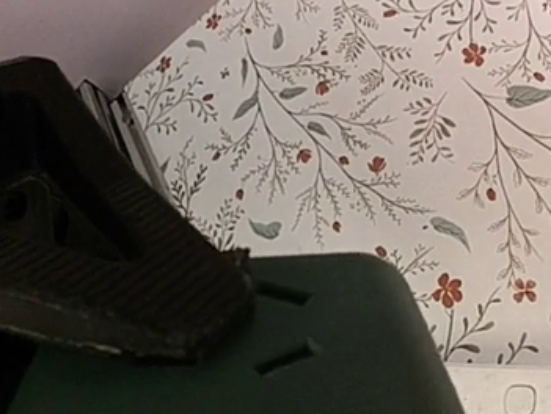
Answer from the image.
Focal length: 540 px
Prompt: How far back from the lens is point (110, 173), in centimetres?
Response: 8.3 centimetres.

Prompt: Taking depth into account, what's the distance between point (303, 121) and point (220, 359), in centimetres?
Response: 34.6 centimetres.

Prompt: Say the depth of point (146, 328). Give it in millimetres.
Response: 59 millimetres.

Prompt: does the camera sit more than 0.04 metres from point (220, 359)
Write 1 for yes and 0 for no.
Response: 1

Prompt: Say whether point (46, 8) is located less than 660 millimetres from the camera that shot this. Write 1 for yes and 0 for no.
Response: 1

